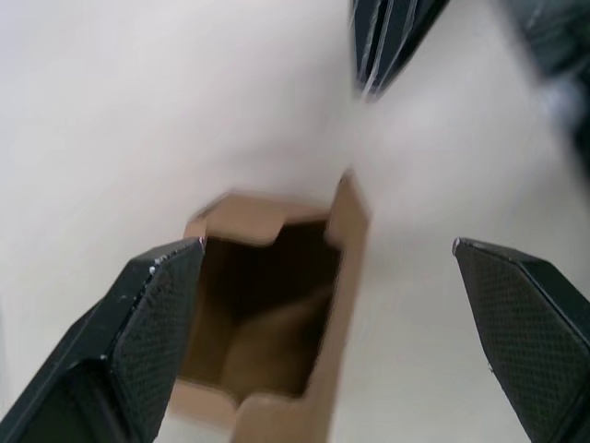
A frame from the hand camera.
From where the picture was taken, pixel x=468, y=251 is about 9.4 cm away.
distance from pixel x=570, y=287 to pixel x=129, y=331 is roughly 7.9 cm
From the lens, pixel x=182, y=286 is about 8.4 cm away.
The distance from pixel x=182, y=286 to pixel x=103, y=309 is 2.3 cm.
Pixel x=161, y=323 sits 7.2 cm from the camera.
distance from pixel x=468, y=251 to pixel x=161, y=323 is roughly 7.6 cm
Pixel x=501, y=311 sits 7.9 cm from the camera.
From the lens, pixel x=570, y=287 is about 6.6 cm away.
